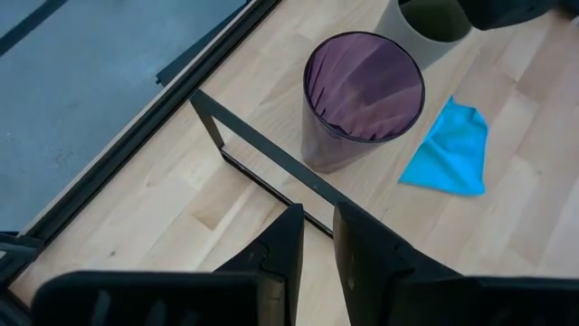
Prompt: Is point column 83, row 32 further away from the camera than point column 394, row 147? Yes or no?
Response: Yes.

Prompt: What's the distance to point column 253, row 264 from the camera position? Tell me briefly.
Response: Around 6.2 centimeters.

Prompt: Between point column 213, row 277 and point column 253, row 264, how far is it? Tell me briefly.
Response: Looks like 2.8 centimeters.

